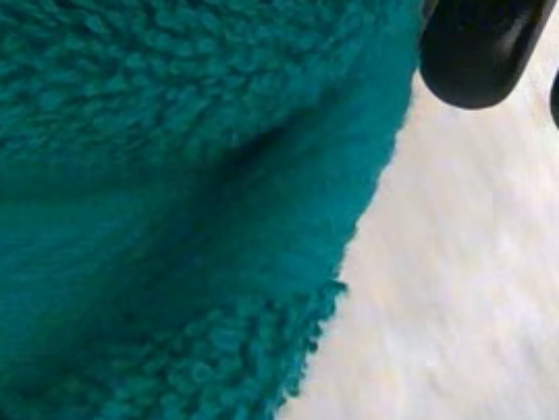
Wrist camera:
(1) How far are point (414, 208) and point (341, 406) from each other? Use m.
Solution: About 0.198 m apart.
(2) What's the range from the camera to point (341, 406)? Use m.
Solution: 0.770 m, roughly.
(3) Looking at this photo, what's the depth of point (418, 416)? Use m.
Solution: About 0.728 m.
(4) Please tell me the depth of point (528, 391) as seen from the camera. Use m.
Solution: The depth is 0.686 m.
